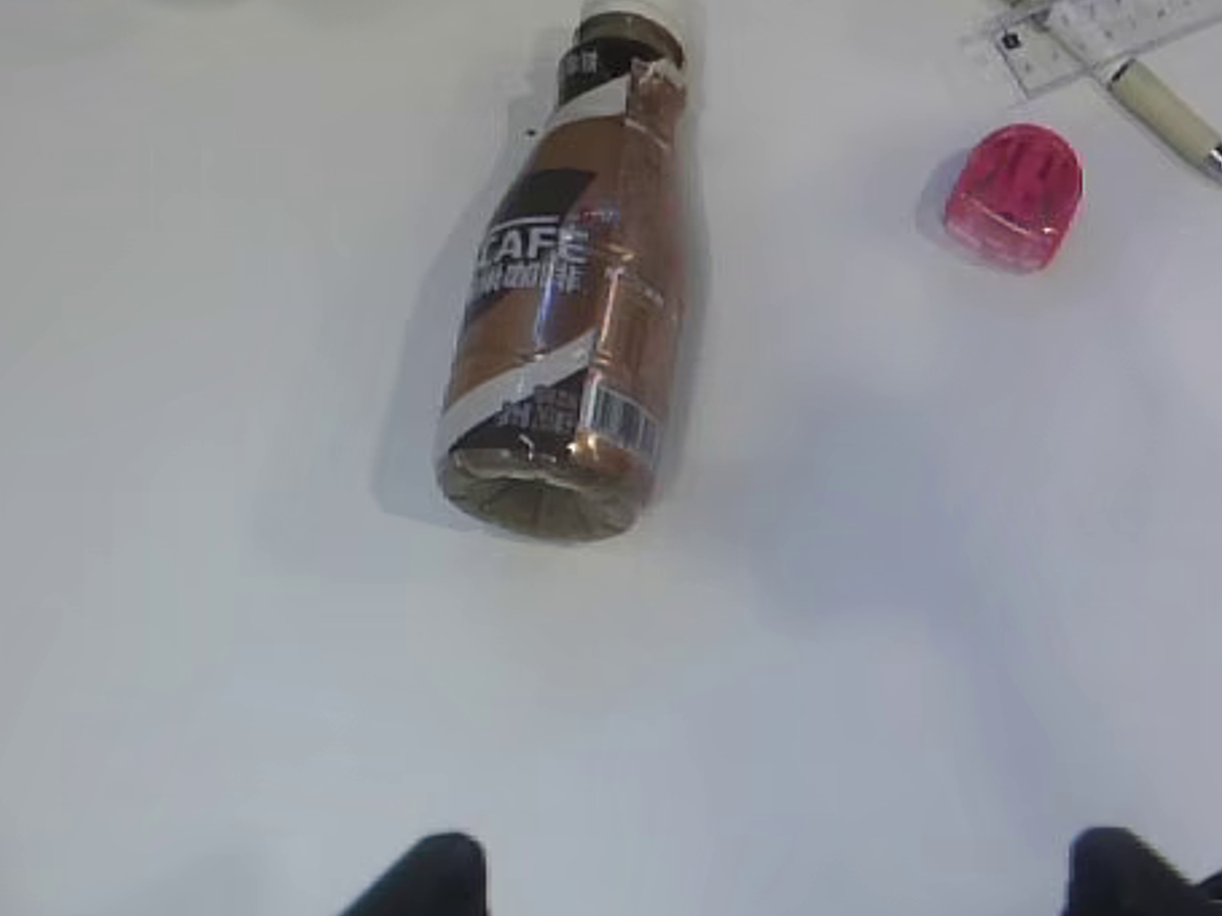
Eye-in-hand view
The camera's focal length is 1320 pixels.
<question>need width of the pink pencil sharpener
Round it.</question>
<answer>approximately 4cm</answer>
